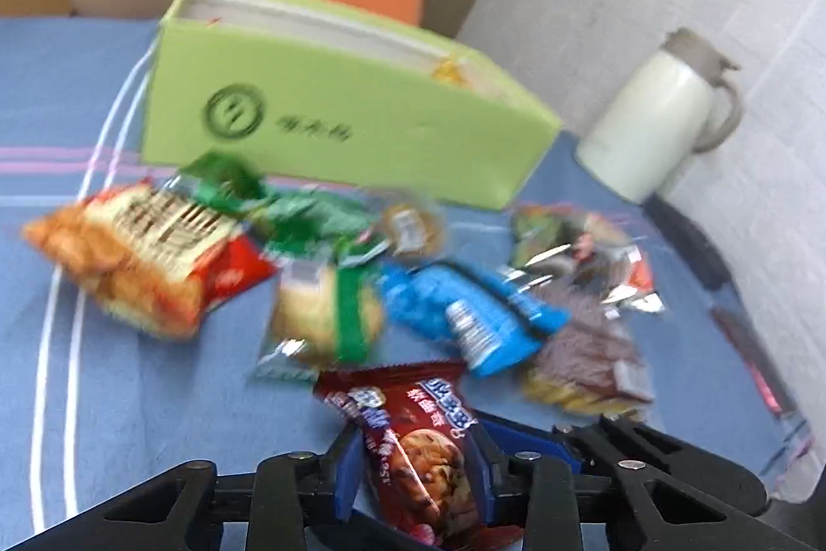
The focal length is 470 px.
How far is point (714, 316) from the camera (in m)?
0.482
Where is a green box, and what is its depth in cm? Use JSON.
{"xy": [309, 88], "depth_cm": 24.2}
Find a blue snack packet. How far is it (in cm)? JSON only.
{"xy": [464, 305], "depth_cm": 23.3}
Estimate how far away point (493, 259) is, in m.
0.331
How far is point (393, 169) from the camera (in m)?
0.312
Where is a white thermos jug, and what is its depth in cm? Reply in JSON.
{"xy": [654, 122], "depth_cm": 53.1}
